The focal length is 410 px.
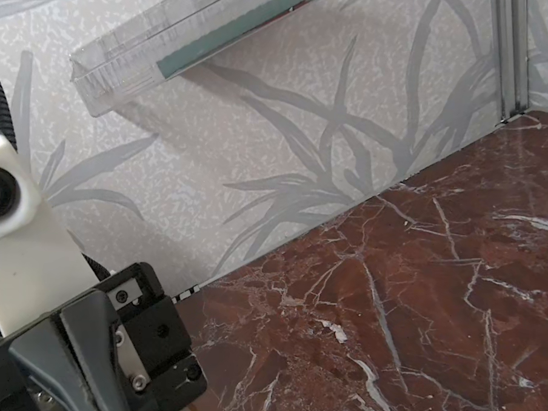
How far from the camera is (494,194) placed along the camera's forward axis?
68.4 cm

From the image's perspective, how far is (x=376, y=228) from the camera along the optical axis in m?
0.706

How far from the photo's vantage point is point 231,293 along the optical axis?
68.3cm

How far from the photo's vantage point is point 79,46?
1.977 ft

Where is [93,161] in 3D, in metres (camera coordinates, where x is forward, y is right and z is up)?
(0.665, -0.310, 0.073)

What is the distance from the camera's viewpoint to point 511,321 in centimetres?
50.6

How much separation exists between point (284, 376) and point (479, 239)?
306 millimetres

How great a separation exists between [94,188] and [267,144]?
0.317 m

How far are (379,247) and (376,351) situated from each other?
183 millimetres

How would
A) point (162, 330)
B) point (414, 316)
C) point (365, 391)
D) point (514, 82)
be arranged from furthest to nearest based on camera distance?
point (514, 82), point (414, 316), point (365, 391), point (162, 330)

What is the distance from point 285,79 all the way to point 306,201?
218 mm

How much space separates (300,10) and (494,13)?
1.077 feet

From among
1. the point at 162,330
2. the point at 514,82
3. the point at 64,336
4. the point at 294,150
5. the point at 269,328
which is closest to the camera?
the point at 64,336

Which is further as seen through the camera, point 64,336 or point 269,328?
point 269,328

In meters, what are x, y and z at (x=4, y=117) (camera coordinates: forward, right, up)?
(0.173, -0.125, 0.040)

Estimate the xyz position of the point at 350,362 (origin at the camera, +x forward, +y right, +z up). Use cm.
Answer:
(51.1, 8.7, -17.7)

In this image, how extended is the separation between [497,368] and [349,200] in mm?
441

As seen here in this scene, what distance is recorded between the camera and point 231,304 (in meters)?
0.659

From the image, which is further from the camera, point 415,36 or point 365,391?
point 415,36

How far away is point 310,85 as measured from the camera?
75.9 centimetres

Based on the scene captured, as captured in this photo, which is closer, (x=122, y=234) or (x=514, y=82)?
(x=122, y=234)

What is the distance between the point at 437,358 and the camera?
48.9 cm

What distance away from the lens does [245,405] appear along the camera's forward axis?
496 millimetres
